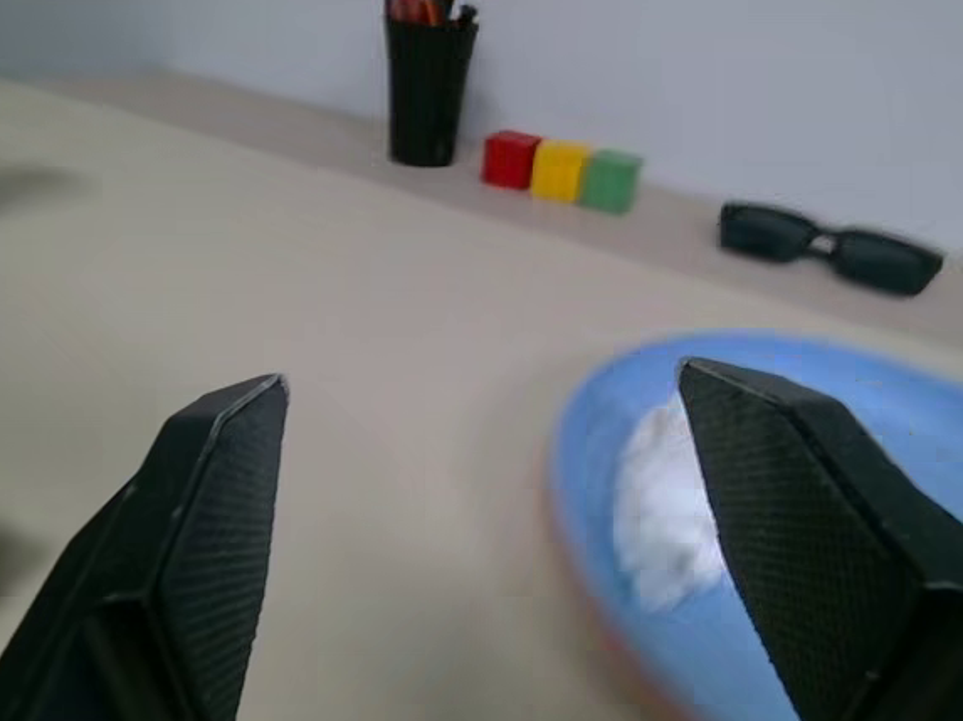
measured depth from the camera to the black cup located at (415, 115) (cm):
58.7
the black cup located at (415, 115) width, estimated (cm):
6.4
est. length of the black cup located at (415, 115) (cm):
11.6
